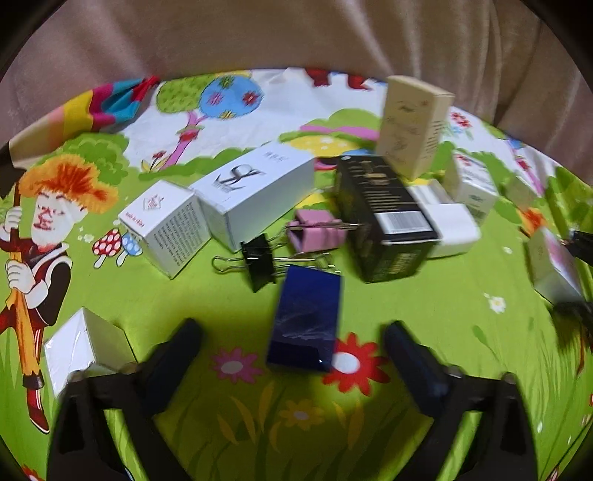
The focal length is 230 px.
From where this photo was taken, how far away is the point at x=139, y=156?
Along the camera's viewing axis, the point at x=139, y=156 is 22.4 cm out.
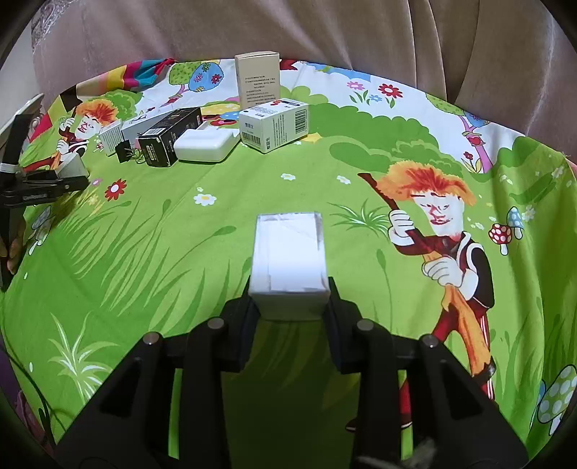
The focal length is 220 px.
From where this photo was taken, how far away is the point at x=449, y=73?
Along the camera's viewing axis, the point at x=449, y=73 is 24.3 cm out.
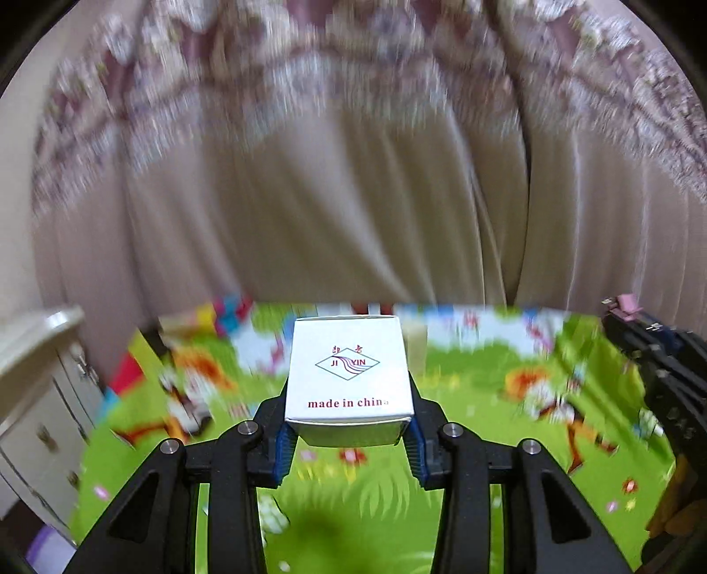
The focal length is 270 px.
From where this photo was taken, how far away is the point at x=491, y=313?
Along the camera's viewing axis, the point at x=491, y=313 is 60.7 cm out.
